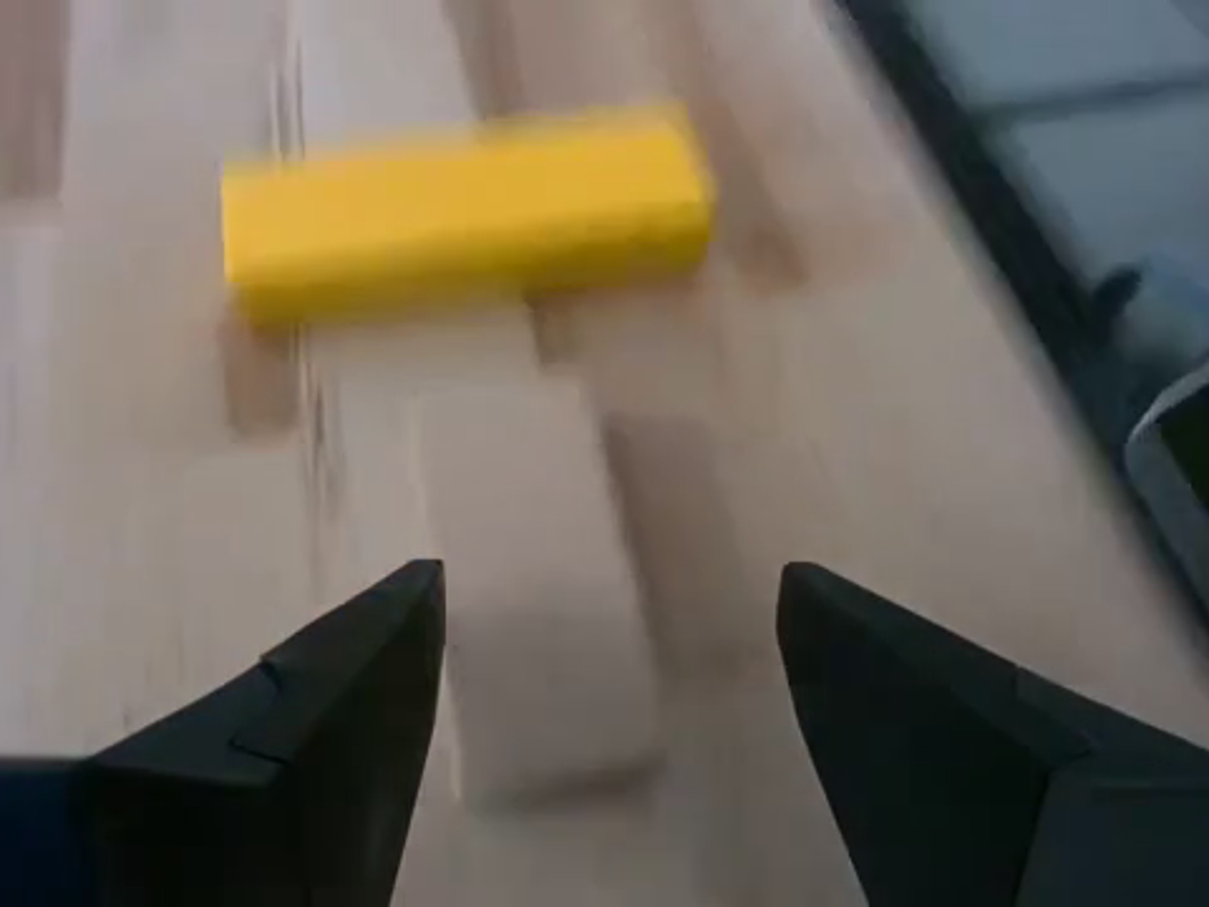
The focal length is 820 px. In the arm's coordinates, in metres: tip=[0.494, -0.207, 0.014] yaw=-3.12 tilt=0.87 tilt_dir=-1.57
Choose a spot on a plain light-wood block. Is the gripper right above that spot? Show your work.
Plain light-wood block: pixel (550, 658)
Where the gripper would land: (622, 621)
Gap right in the picture ≈ -0.010 m
Gap up in the picture ≈ -0.005 m
Picture right, in the arm's axes = (cos(yaw), sin(yaw)) = (cos(-3.12), sin(-3.12)) = (-1.000, -0.022)
Picture up, in the arm's axes = (-sin(yaw), cos(yaw)) = (0.022, -1.000)
Move = gap right × picture right + gap up × picture up = -0.010 × (-1.000, -0.022) + (-0.005) × (0.022, -1.000) = (0.010, 0.005) m
Target = tip + move = (0.494, -0.207) + (0.010, 0.005) = (0.504, -0.202) m
Length of the move = √(0.010² + 0.005²) = 0.011 m
Lined up (within 0.02 m)? 0.011 < 0.02, so yes
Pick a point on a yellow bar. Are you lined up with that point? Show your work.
Yellow bar: pixel (537, 202)
Where the gripper would land: (622, 621)
Gap right in the picture ≈ -0.013 m
Gap up in the picture ≈ 0.081 m
Picture right, in the arm's axes = (cos(yaw), sin(yaw)) = (cos(-3.12), sin(-3.12)) = (-1.000, -0.022)
Picture up, in the arm's axes = (-sin(yaw), cos(yaw)) = (0.022, -1.000)
Move = gap right × picture right + gap up × picture up = -0.013 × (-1.000, -0.022) + 0.081 × (0.022, -1.000) = (0.015, -0.081) m
Target = tip + move = (0.494, -0.207) + (0.015, -0.081) = (0.509, -0.288) m
Length of the move = √(0.015² + (-0.081)²) = 0.082 m
Lined up (within 0.02 m)? 0.082 ≥ 0.02, so no
